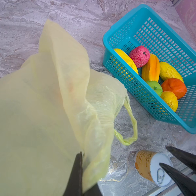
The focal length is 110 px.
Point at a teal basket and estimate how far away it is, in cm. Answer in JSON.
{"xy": [122, 20], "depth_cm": 33.8}
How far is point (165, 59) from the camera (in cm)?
43.8
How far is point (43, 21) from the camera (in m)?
0.393
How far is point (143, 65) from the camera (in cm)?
40.4
